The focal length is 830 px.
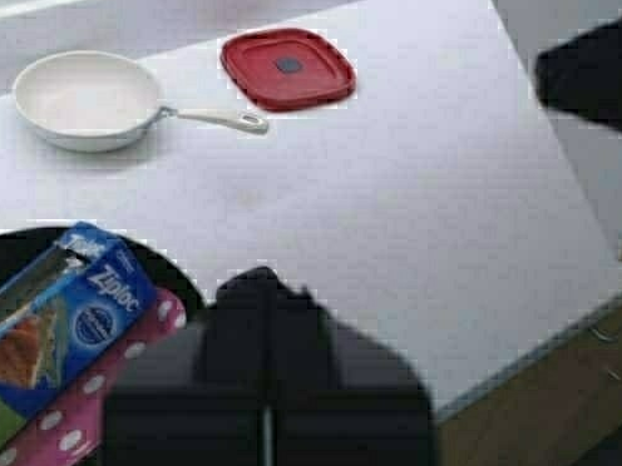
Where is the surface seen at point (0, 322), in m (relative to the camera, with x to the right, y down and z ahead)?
(-0.209, 0.060, 0.548)

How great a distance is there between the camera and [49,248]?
1.955 ft

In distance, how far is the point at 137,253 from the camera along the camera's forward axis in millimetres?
622

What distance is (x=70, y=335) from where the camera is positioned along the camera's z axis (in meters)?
0.564

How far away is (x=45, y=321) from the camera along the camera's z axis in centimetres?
55.3

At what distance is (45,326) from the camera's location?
553 millimetres

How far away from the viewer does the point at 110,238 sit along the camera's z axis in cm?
58.7

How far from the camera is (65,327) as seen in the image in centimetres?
56.1

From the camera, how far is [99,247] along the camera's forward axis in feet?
1.904

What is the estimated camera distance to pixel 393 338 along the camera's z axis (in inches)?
28.23
